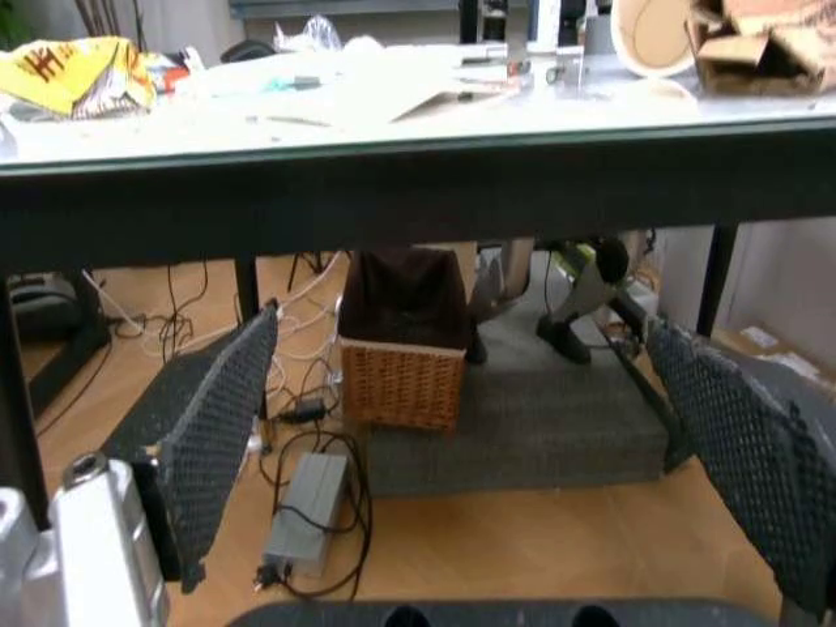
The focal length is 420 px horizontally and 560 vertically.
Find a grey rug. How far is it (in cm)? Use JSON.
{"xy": [546, 421], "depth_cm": 110.5}
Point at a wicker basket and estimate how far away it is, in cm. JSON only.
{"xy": [399, 384], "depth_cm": 104.0}
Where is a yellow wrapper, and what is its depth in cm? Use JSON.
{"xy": [85, 77], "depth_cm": 29.9}
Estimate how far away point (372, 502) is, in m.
1.075
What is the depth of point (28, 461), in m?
0.341
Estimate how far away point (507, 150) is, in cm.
20.6
